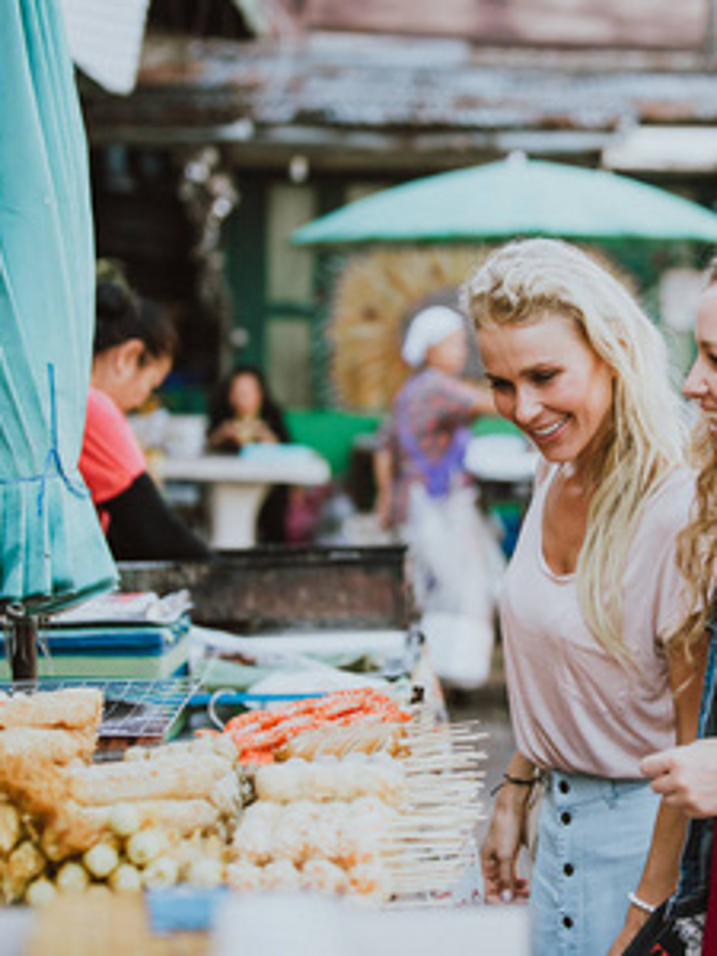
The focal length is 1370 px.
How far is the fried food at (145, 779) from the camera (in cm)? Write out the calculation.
Endpoints: (70, 780), (239, 782)
True size: about 30.3 cm
Size in pixels = sqrt((239 - 70)^2 + (782 - 780)^2) = 169 px
Depth = focal length * true size / size in pixels = 1370 * 30.3 / 169 = 245.6 cm
